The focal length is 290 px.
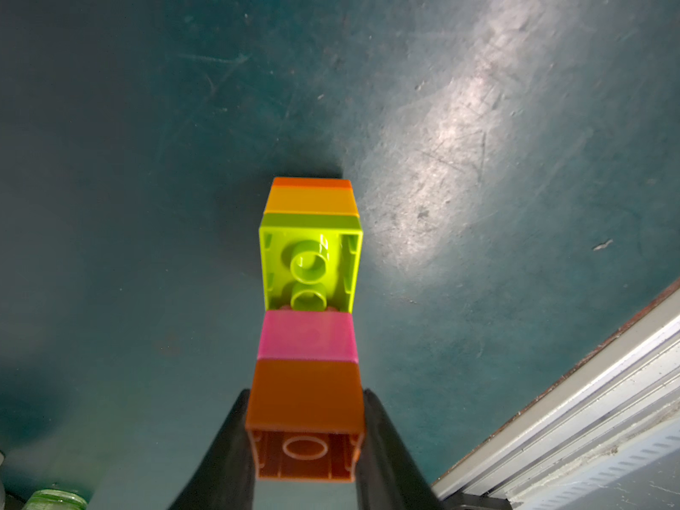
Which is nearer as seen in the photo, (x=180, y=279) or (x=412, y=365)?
(x=180, y=279)

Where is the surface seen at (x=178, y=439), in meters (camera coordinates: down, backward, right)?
(0.147, -0.233, -0.138)

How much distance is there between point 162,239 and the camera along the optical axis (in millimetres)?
126

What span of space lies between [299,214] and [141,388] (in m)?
0.188

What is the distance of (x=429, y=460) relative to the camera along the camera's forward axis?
281mm

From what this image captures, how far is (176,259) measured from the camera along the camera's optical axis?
0.133 metres

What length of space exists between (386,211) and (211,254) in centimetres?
8.5

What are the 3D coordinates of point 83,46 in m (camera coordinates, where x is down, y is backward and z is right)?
(-0.065, -0.084, -0.085)

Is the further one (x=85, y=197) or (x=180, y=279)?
(x=180, y=279)

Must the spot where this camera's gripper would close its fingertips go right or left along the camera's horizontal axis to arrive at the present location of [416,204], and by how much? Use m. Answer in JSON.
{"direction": "right", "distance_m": 0.043}

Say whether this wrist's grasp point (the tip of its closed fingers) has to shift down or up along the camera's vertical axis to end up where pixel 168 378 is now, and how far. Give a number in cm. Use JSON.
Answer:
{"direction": "down", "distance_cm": 3.0}

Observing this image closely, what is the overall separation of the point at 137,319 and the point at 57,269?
4.5 centimetres

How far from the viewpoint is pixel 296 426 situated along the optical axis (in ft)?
0.248

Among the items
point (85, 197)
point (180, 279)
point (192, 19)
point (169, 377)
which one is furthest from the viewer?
point (169, 377)

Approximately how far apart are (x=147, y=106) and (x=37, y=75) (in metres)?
0.037

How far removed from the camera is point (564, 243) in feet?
0.485

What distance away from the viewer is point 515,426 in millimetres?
253

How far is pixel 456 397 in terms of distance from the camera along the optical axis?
0.220 m

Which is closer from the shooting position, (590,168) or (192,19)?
(192,19)

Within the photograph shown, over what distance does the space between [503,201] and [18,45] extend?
18.9 cm

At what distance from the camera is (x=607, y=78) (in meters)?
0.108

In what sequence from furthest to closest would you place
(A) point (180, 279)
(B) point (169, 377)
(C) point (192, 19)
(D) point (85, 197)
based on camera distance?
(B) point (169, 377) > (A) point (180, 279) > (D) point (85, 197) > (C) point (192, 19)

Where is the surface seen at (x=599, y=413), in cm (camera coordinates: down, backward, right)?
(11.1, -23.9, 19.3)

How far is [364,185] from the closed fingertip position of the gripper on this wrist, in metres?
0.082

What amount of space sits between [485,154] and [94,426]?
0.321 meters

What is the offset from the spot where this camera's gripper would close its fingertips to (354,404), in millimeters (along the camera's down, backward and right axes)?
(-9, 14, 14)

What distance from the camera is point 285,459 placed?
0.089 meters
